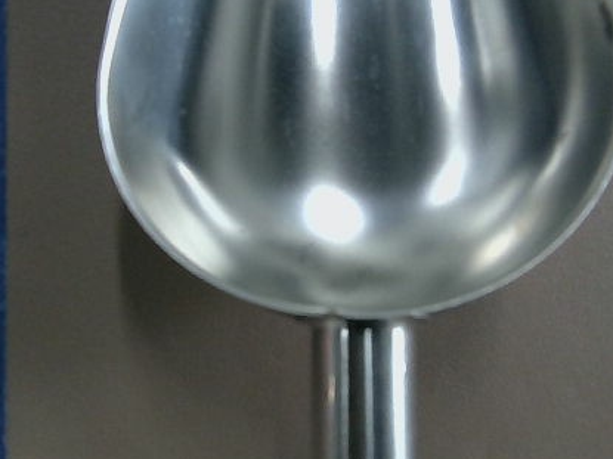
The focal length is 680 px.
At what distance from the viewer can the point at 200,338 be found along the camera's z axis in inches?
6.72

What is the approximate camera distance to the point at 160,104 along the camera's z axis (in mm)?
152

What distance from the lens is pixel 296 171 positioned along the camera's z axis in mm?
155

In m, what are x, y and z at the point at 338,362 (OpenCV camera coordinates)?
(0.006, 0.025, 0.126)

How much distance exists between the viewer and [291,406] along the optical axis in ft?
0.56

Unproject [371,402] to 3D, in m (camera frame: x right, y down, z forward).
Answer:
(0.012, 0.031, 0.121)

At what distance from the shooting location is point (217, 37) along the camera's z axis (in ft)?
0.52

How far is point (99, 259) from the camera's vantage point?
0.17 meters

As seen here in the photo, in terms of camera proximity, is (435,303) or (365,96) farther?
(365,96)

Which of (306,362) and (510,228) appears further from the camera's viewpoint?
(306,362)

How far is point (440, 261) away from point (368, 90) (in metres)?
0.04

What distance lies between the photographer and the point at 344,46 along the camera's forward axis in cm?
16.2

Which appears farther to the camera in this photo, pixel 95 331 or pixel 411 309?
pixel 95 331

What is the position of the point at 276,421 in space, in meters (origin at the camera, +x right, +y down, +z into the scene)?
(-0.007, 0.049, 0.171)

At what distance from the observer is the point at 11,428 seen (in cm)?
16.8

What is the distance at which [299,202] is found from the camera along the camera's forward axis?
0.15m

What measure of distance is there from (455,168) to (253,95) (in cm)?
4.9

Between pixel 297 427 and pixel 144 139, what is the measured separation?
8.0 cm

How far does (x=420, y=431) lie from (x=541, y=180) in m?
0.07

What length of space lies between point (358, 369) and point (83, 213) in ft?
0.28
